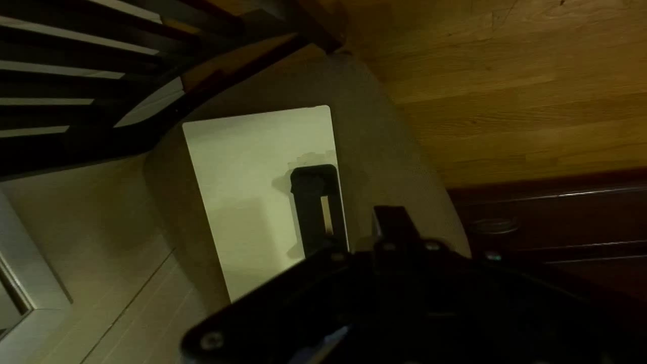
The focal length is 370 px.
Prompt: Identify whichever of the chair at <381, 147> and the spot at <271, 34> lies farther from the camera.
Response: the chair at <381, 147>

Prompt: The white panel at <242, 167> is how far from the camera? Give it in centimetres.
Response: 49.2 centimetres

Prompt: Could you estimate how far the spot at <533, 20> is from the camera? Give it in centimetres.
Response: 80.0 centimetres

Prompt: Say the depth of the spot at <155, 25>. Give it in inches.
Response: 11.6 inches

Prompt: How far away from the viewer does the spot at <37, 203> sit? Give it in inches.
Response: 19.6 inches

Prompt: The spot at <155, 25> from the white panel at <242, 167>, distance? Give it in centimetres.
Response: 22.5 centimetres

